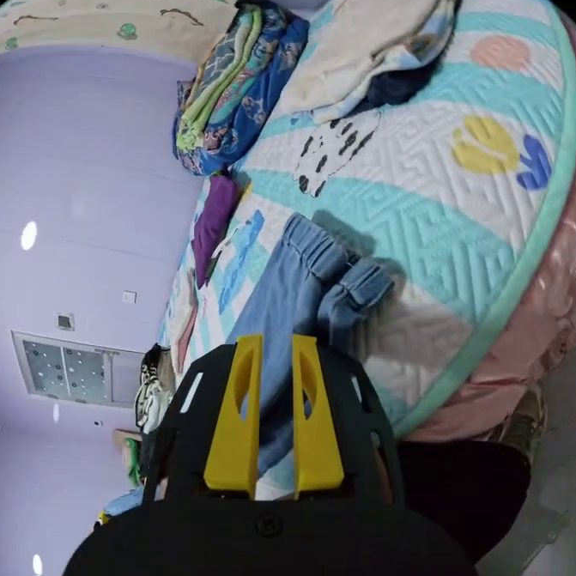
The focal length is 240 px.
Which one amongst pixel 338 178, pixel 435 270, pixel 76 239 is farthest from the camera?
pixel 76 239

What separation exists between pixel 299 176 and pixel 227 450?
0.480m

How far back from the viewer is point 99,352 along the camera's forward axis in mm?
1985

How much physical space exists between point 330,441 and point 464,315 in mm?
171

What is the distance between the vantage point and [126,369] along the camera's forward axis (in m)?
2.201

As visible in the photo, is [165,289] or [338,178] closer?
[338,178]

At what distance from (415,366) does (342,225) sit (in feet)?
0.560

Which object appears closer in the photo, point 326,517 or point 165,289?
point 326,517

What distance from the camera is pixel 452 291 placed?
174 millimetres

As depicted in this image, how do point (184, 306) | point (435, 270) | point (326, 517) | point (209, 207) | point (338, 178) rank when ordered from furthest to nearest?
point (184, 306) → point (209, 207) → point (338, 178) → point (435, 270) → point (326, 517)

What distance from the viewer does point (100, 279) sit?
1730 mm

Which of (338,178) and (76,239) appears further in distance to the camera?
(76,239)

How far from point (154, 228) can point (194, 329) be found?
128.5 cm

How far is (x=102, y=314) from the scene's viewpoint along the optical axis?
185.3 cm

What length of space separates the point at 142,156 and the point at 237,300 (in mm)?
1730

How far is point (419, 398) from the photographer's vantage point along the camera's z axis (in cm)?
18.7

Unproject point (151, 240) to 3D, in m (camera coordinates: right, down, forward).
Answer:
(-1.090, -0.425, 1.799)

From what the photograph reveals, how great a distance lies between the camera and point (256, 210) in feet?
1.981

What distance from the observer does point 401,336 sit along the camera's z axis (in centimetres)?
19.8

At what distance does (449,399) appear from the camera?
18.8 centimetres

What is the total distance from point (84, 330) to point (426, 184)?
2.685m

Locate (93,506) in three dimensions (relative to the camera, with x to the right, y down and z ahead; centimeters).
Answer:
(-255.8, 266.4, 161.1)

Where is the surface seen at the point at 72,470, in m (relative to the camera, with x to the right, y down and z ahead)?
(-3.001, 2.329, 1.836)
